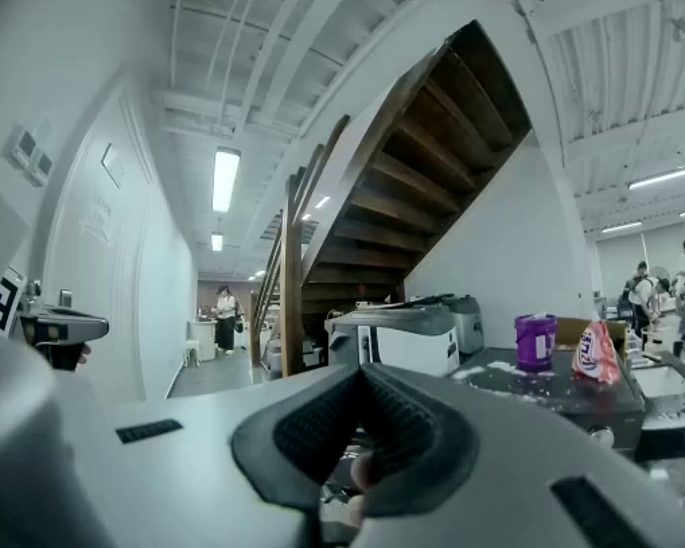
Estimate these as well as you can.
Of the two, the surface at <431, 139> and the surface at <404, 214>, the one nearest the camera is the surface at <431, 139>.
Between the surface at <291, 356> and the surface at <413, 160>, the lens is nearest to the surface at <413, 160>.
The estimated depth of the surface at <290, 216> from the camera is 179 centimetres.
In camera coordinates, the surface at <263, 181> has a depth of 230 centimetres.
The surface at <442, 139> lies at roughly 117 centimetres from the camera.
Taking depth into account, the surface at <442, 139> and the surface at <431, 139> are 13 centimetres apart.
